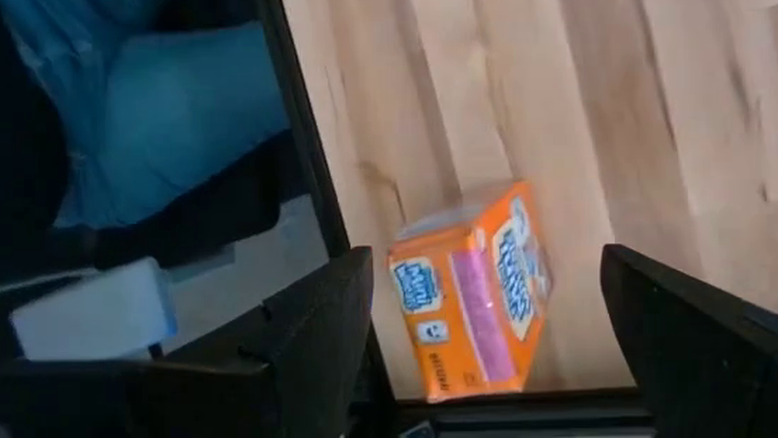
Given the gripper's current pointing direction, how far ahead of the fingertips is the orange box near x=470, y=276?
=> 2.3 in
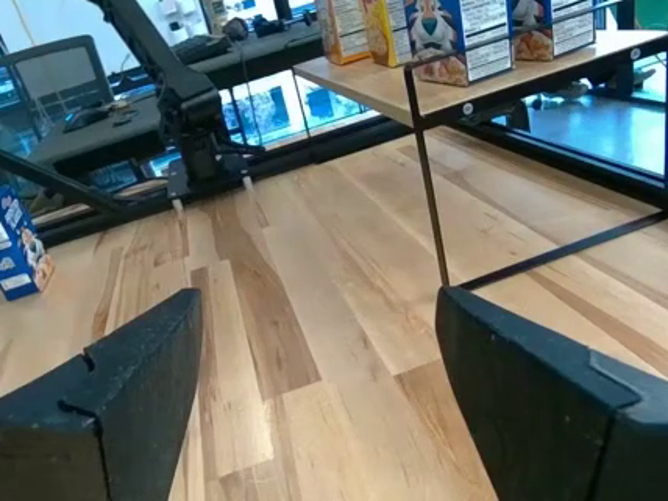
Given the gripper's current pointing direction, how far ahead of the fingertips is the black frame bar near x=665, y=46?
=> 11.0 in
